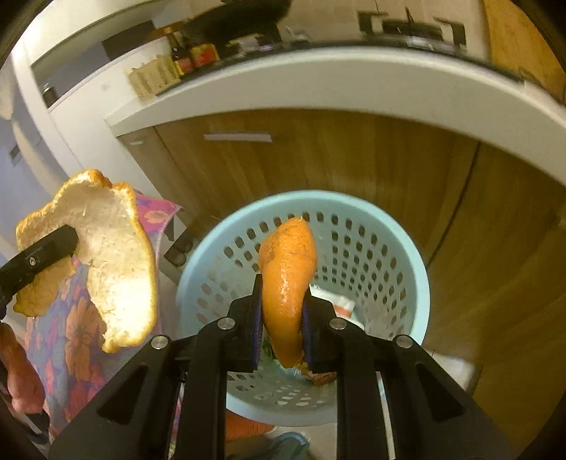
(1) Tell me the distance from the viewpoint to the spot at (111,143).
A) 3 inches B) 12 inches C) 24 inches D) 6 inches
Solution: C
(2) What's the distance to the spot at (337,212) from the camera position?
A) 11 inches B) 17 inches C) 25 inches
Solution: A
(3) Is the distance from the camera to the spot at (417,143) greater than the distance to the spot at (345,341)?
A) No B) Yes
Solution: B
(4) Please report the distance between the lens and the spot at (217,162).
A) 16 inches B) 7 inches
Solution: A
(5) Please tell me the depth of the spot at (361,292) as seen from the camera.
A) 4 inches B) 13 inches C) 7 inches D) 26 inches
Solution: B
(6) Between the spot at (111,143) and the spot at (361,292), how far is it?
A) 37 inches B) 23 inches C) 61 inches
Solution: A
